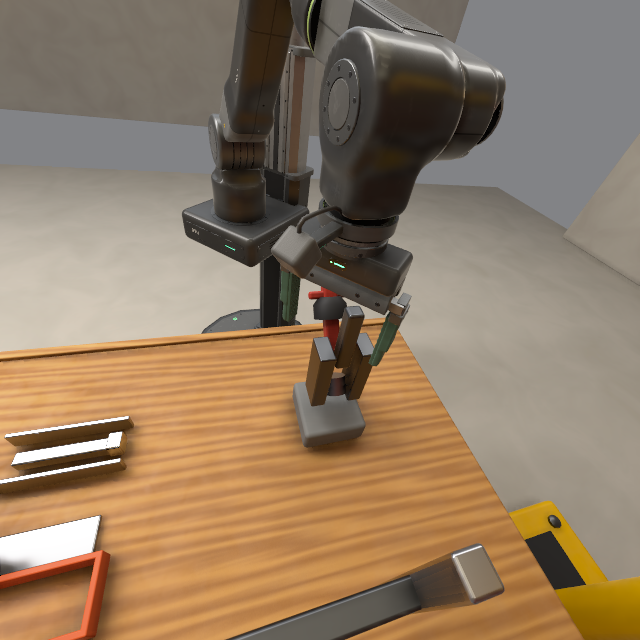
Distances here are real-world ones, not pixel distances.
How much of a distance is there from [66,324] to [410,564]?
1.950m

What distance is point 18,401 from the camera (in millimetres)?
565

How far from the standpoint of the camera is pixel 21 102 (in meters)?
4.143

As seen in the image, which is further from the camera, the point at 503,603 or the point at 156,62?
the point at 156,62

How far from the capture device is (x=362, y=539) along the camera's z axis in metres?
0.479

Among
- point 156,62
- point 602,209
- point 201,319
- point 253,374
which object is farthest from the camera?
point 156,62

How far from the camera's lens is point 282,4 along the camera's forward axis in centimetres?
43.5

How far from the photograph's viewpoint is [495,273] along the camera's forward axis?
8.709 ft

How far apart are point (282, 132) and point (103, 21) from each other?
16.914ft

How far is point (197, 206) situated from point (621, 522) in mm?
2050

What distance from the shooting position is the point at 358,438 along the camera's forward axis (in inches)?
23.62

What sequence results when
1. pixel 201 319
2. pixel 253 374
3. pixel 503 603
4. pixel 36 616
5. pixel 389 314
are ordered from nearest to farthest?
pixel 389 314
pixel 36 616
pixel 503 603
pixel 253 374
pixel 201 319

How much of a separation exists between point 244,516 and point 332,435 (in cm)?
19.1

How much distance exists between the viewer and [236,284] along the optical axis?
2072 millimetres

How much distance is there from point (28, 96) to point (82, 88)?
0.704 metres

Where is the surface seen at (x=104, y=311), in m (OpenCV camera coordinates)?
(-1.246, -0.049, 1.738)

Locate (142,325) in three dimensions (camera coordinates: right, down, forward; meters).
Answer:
(-1.004, 0.031, 1.700)

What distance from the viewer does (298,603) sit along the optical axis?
0.416 metres

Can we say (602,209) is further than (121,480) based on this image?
Yes

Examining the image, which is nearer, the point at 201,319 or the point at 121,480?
the point at 121,480

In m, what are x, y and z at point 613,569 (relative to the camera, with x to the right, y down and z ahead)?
(1.115, 0.948, 1.142)

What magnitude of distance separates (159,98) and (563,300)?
5.759m

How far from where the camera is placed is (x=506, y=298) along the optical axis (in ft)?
7.839
